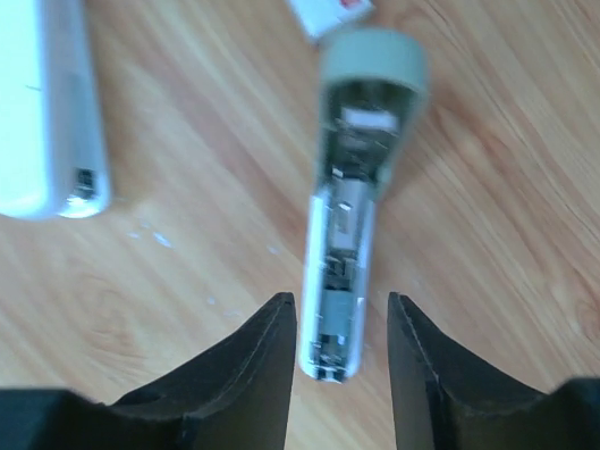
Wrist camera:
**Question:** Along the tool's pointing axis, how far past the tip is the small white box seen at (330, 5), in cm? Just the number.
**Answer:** 13.0

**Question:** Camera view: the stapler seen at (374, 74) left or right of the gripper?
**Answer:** right

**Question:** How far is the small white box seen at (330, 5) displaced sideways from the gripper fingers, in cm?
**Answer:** 0.1 right

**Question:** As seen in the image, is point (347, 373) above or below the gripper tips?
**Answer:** below

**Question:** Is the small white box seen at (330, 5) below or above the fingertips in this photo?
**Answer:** above

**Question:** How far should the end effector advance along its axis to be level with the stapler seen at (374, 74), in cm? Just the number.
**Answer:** 2.7

